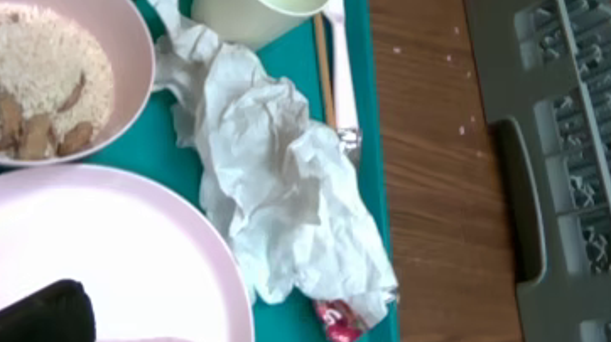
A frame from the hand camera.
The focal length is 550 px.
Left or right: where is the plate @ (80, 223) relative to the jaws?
Left.
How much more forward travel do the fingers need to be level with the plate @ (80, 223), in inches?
6.5 in.
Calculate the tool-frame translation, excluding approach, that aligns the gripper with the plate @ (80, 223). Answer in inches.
Left 5.7 in, down 4.2 in.
